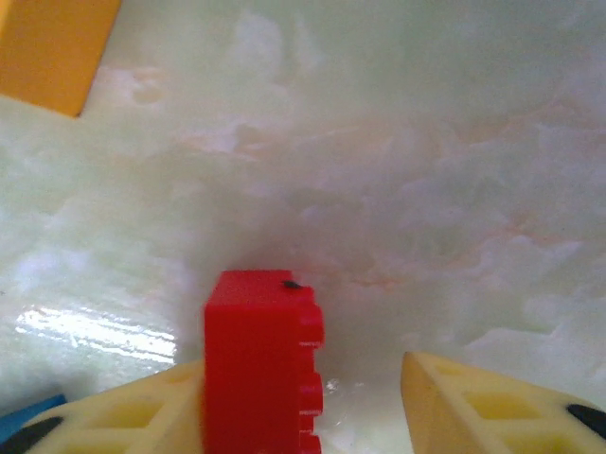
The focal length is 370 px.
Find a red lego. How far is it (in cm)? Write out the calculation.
Location: (260, 364)
Endpoints: (204, 361), (314, 362)
Size in pixels = √((314 − 204)² + (362 − 361)²) = 110 px
Real size ≈ 2.2 cm
Depth = focal length × real size / size in pixels = 370 × 2.2 / 110 = 7.4 cm
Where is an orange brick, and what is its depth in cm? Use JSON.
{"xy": [52, 47], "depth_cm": 7.7}
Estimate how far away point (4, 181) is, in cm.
9.7
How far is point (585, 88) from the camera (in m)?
0.103
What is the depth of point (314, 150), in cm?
10.1
